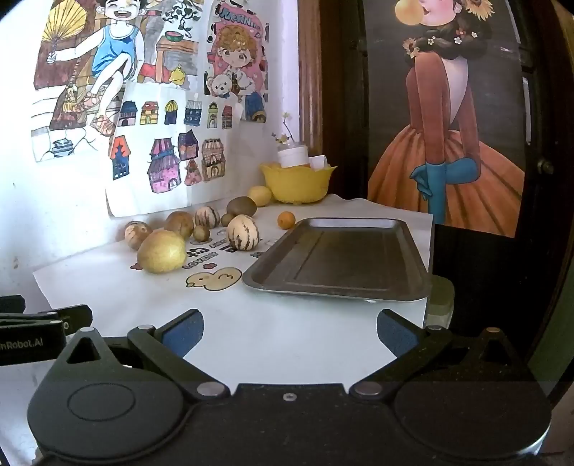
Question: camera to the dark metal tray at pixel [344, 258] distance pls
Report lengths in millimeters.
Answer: 375 mm

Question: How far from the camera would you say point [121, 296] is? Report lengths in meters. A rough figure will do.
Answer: 0.27 m

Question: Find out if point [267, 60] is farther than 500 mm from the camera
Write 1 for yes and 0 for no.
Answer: 1

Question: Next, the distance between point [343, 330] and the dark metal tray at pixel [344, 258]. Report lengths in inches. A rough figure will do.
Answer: 6 in

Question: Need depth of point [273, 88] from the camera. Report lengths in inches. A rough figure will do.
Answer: 30 in

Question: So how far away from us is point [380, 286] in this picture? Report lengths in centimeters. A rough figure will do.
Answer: 29 cm

